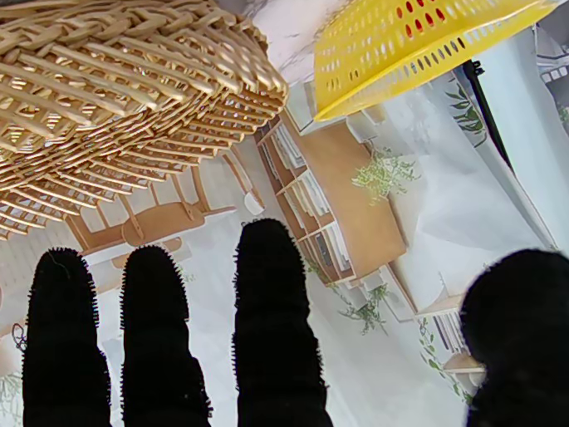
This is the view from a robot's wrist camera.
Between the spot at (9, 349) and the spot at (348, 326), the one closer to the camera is the spot at (9, 349).
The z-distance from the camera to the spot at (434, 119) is 50 in.
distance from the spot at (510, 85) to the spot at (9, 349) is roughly 69 in
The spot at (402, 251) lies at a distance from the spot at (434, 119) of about 14 in.
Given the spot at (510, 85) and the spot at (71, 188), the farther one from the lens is the spot at (510, 85).
